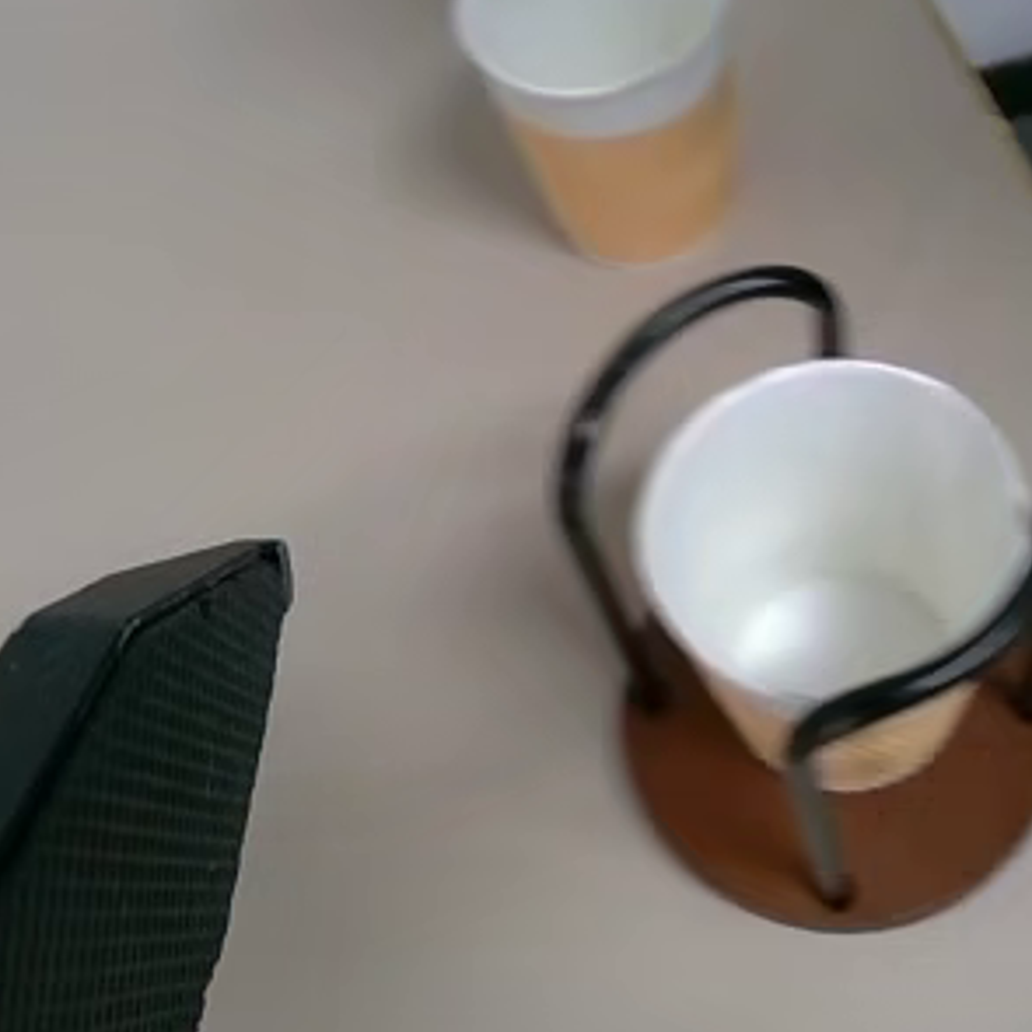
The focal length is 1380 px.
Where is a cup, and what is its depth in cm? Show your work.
Position in the image: (592, 5)
Edges: (512, 134), (724, 19)
Apparent size = √((724 - 512)² + (134 - 19)²) = 241 px
True size ≈ 5.9 cm
Depth = focal length × true size / apparent size = 1380 × 5.9 / 241 = 33.8 cm
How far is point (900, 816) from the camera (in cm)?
31.5
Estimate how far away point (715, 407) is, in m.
0.26
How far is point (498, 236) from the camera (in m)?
0.41
